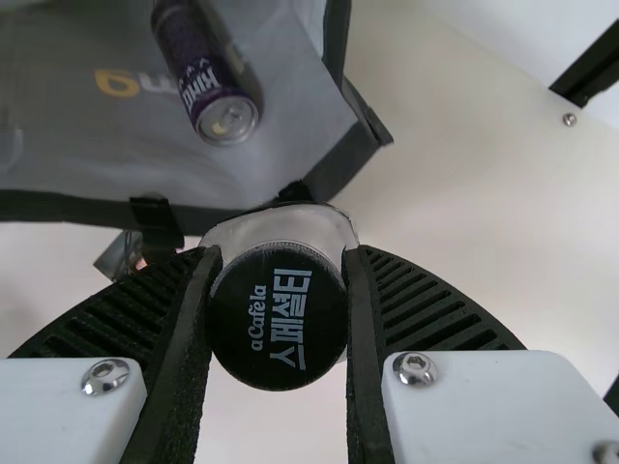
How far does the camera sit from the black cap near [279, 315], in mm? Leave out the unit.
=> 98
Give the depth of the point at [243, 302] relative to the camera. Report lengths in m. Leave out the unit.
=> 0.098
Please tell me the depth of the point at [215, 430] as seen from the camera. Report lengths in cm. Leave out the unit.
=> 34.1
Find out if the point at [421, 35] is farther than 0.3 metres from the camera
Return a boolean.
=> true
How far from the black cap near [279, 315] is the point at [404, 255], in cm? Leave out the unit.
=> 28.9
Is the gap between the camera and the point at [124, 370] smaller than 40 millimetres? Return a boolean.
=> false
